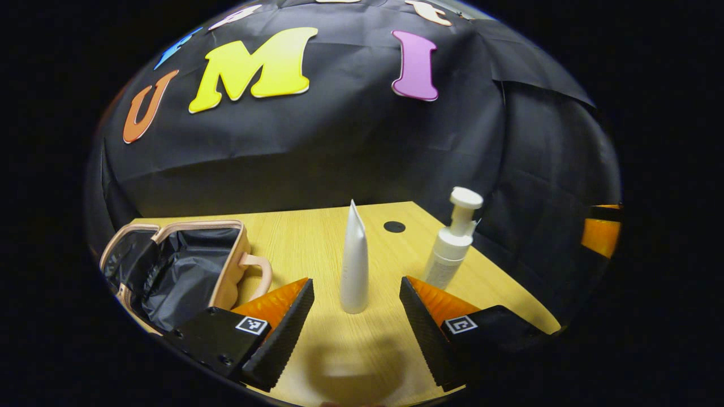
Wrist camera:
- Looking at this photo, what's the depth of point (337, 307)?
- 21.2 centimeters
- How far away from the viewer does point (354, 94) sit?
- 34.0 centimeters
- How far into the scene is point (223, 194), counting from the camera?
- 35.6 centimeters
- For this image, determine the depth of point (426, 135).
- 43.6 centimeters
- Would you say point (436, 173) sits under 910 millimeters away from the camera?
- Yes
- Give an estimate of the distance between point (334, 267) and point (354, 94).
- 41.7 centimeters
